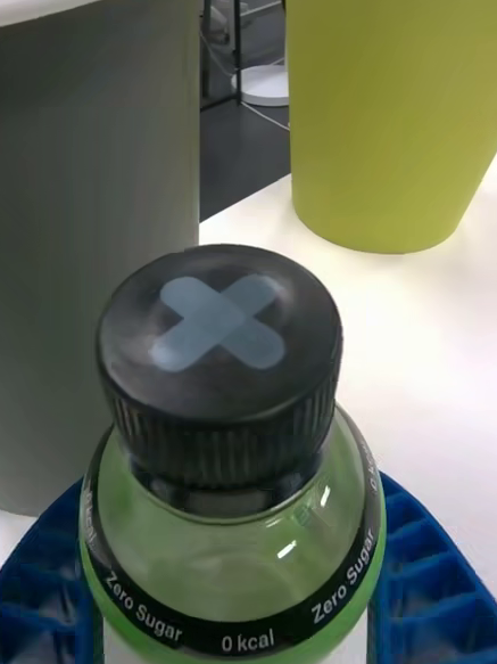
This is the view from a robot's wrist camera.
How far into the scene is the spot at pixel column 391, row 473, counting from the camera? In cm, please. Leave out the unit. 25.6
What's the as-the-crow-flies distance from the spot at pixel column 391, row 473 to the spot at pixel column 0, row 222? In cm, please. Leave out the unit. 23.3
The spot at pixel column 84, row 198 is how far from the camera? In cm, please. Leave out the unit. 11.2
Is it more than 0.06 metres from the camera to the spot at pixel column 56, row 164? yes
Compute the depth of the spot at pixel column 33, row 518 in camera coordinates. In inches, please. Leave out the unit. 9.5
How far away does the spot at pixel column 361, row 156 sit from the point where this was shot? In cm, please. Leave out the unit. 32.3
